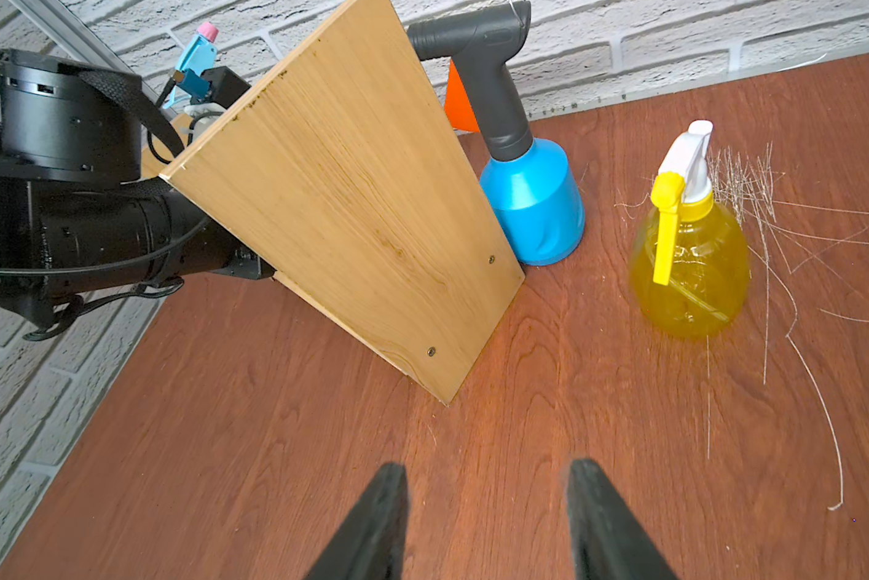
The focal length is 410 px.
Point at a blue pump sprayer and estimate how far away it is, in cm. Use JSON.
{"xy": [526, 181], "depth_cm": 38.2}
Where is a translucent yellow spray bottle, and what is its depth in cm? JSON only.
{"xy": [690, 258], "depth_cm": 29.7}
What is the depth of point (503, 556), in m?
0.323
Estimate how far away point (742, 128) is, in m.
0.469
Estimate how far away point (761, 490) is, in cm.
29.1
